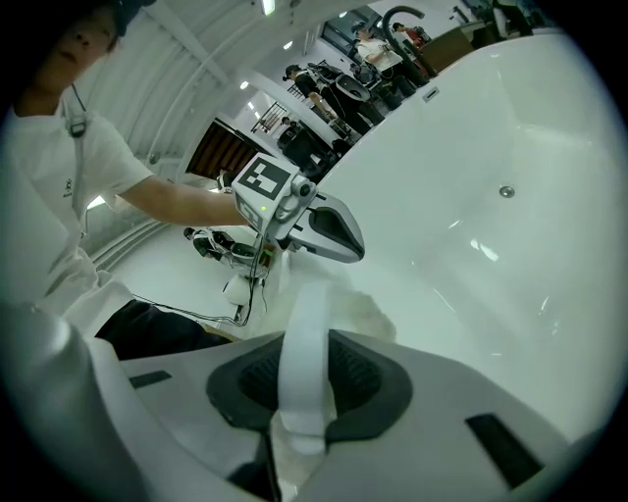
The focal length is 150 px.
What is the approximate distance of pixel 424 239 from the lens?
46.4cm

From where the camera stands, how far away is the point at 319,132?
225.5 cm

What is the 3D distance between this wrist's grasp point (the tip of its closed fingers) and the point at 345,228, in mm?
151

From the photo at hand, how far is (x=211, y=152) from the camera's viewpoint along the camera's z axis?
8.339 feet

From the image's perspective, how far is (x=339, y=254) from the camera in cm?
20.7

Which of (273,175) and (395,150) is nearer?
(273,175)

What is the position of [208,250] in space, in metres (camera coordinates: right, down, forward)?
(-1.734, -0.094, 2.135)

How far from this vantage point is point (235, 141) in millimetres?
2770

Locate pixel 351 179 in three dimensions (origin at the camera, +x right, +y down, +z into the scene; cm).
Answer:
(11.8, -24.1, 43.1)

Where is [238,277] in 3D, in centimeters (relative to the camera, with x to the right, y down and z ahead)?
(-146.0, 42.1, 267.9)

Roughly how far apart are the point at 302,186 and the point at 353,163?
1.059 feet

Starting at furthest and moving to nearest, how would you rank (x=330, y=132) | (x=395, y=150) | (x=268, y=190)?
(x=330, y=132)
(x=395, y=150)
(x=268, y=190)

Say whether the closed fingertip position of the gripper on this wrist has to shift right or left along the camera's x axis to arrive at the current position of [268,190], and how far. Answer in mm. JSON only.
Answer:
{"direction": "left", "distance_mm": 54}

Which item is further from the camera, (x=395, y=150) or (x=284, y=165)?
(x=395, y=150)

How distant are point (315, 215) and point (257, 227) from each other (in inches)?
3.59

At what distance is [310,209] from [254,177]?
3.59 inches

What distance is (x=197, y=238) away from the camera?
204.2 centimetres

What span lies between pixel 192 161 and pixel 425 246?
411.6cm

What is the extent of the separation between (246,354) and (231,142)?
4238 millimetres

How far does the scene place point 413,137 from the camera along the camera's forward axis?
0.341 meters

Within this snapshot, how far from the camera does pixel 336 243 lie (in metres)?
0.205

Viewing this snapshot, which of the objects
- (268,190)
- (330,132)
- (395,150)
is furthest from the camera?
(330,132)

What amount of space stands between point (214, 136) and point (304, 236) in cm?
394.8

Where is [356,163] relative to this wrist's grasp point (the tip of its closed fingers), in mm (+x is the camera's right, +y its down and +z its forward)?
(138, -343, 303)

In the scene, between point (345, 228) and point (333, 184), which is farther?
point (333, 184)

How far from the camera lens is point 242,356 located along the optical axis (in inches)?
2.47
